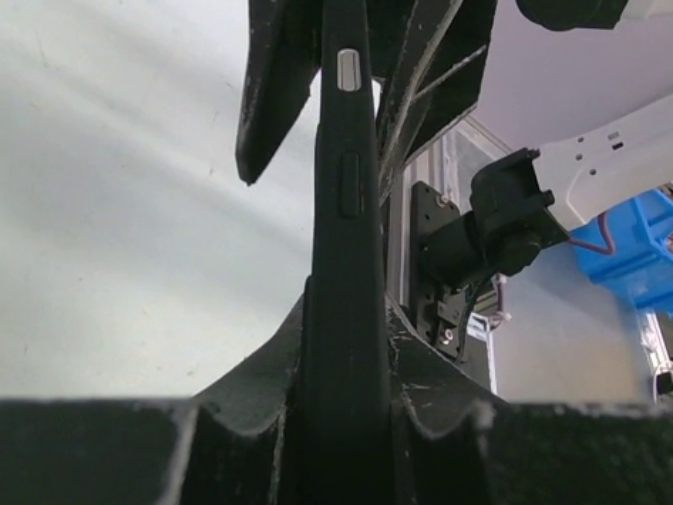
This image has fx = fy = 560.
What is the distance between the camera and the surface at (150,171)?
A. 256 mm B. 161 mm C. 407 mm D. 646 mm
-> C
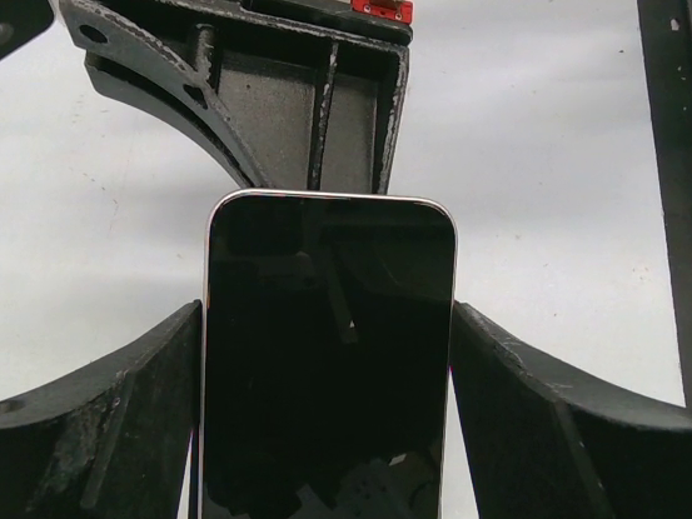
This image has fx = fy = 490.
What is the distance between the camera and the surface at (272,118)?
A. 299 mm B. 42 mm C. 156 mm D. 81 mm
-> C
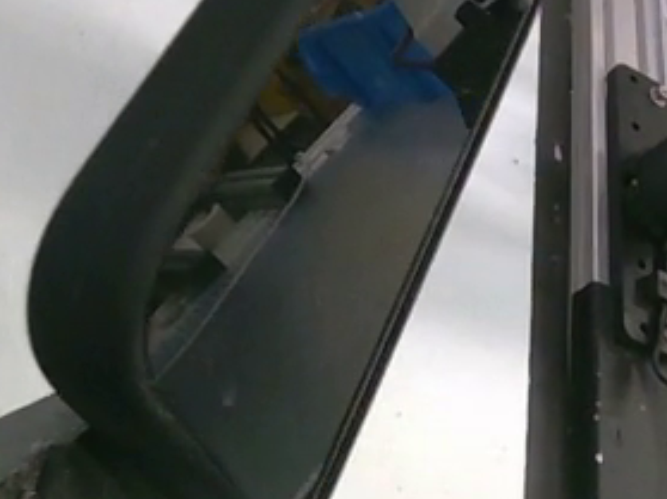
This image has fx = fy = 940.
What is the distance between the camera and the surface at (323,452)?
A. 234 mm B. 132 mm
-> B
